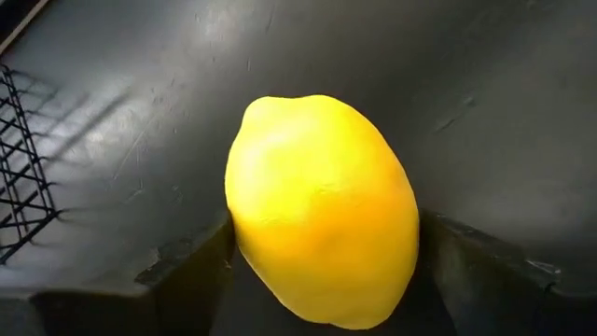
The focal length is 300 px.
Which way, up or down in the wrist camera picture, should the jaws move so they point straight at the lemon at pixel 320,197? Up
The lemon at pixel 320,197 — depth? Approx. 89 mm
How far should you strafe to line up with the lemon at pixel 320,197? Left by 4 mm
